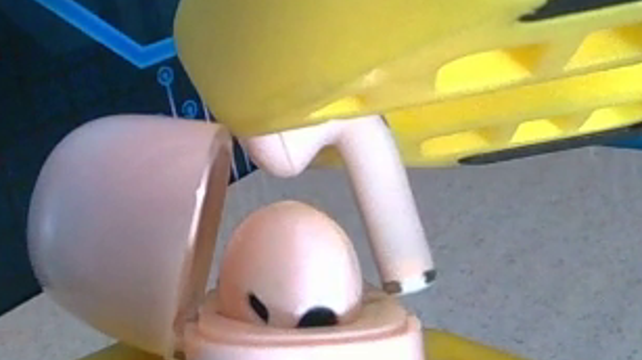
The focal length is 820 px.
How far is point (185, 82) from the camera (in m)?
0.756
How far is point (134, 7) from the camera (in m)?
0.714
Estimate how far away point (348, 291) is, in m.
0.066
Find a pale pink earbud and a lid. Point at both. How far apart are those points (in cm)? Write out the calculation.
Pale pink earbud: at (287, 266), depth ≈ 6.5 cm
Lid: at (128, 191), depth ≈ 6.7 cm
Gap in the image plane ≈ 1.4 cm
Depth gap = 6.7 - 6.5 = 0.2 cm
Total distance = √(gap in the image plane² + depth gap²) = √(1.4² + 0.2²) = 1.4 cm
